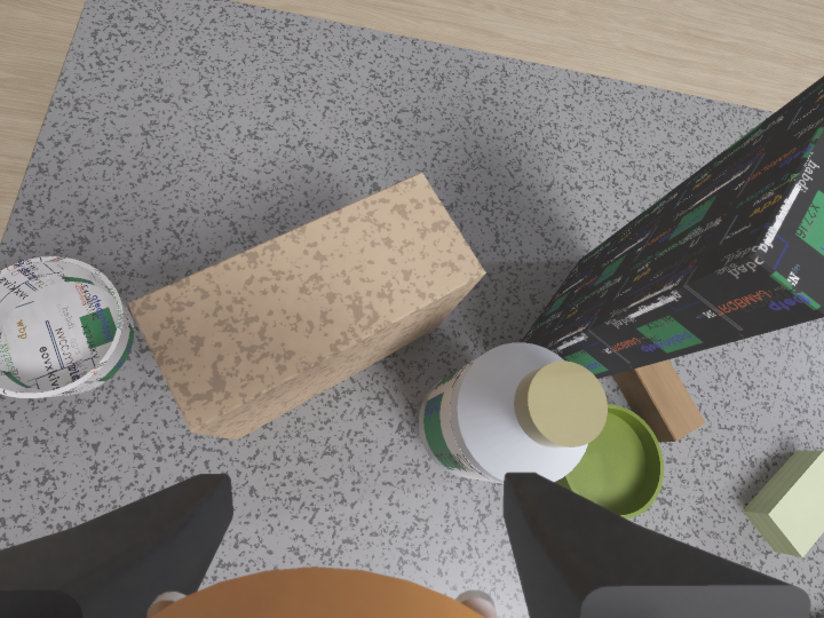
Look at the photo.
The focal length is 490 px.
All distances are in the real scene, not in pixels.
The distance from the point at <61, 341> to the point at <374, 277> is 18.1 cm.
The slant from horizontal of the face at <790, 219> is 0°.
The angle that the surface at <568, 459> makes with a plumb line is 35°.
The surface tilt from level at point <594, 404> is 0°.
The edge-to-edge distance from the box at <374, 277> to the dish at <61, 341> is 2.8 cm.
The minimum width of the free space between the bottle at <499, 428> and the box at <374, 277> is 2.8 cm.
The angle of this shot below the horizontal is 71°.
